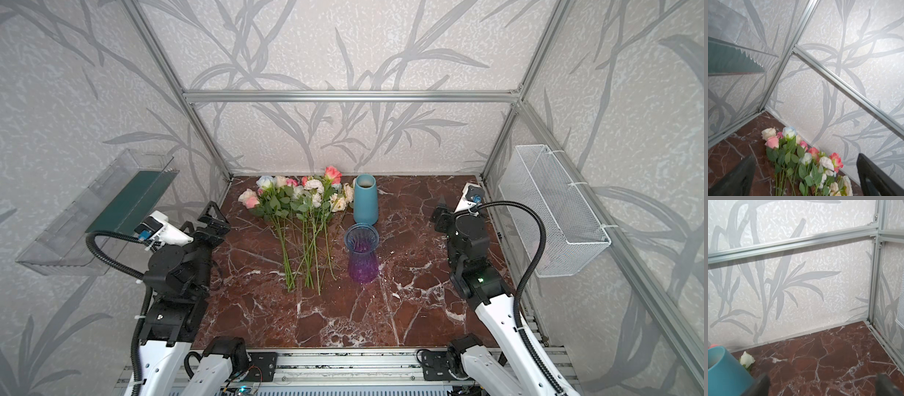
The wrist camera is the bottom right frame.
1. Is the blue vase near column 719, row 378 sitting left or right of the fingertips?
left
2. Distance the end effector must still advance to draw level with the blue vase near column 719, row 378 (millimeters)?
121
